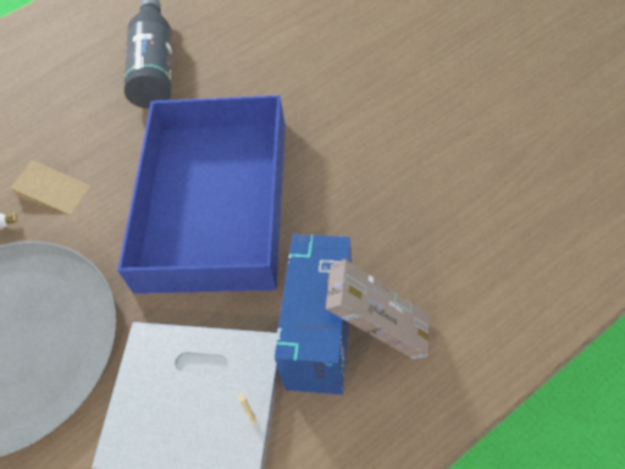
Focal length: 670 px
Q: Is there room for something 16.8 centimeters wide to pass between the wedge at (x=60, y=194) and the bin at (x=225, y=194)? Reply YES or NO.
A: NO
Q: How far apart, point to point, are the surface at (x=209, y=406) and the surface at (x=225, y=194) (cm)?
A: 26.4 centimeters
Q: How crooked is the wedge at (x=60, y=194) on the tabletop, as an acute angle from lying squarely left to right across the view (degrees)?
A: 22 degrees
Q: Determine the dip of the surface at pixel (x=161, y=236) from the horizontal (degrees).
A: 0 degrees
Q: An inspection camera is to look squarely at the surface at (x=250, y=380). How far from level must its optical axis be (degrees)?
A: 90 degrees
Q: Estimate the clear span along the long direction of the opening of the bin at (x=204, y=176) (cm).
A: 23.3 centimeters
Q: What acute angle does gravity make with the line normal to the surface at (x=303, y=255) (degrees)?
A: 0 degrees
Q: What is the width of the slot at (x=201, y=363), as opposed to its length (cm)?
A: 2.1 centimeters
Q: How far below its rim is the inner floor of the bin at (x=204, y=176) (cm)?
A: 4.9 centimeters
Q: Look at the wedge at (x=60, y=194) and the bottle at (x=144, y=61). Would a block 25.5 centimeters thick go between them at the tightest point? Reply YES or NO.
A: NO
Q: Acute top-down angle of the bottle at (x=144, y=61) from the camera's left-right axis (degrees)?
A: 84 degrees
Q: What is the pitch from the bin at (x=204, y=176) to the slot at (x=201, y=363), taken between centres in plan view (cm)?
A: 21.1 centimeters
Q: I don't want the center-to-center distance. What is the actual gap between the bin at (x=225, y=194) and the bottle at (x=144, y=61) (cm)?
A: 3.9 centimeters
